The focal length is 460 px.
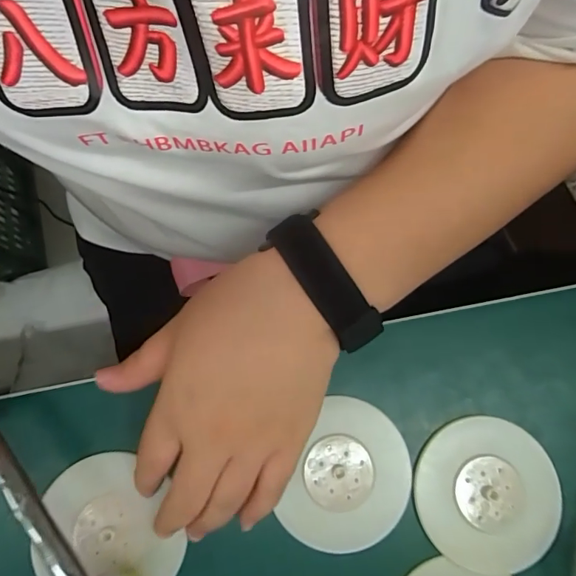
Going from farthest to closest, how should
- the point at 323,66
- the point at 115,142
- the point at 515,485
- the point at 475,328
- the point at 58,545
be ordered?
the point at 475,328 > the point at 515,485 > the point at 58,545 > the point at 115,142 > the point at 323,66

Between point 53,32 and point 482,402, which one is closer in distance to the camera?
point 53,32

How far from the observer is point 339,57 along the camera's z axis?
15.4 centimetres

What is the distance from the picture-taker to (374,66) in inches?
6.22

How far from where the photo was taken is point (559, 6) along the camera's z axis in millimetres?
199

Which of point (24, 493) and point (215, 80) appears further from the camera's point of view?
point (24, 493)

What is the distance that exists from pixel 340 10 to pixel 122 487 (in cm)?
26.8

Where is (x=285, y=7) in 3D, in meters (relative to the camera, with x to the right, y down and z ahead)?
(-0.001, -0.089, 0.144)

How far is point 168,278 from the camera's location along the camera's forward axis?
494 mm

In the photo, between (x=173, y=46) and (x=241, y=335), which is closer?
(x=173, y=46)

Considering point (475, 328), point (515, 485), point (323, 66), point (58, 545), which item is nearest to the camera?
point (323, 66)

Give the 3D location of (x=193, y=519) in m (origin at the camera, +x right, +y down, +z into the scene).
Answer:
(-0.049, 0.120, 0.236)

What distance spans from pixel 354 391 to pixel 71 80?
22.2 cm

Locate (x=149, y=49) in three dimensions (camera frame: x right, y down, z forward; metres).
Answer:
(-0.050, -0.087, 0.164)

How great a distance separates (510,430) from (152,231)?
0.869 ft

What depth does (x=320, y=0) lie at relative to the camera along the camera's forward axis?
0.14m

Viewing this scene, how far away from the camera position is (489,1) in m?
0.15

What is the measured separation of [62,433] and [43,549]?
68 millimetres

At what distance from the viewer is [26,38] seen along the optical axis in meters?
0.16

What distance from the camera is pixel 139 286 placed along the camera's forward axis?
50.0 centimetres

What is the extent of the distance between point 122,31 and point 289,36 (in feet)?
0.20

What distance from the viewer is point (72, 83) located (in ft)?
0.56

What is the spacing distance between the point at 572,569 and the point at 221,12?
0.33 metres
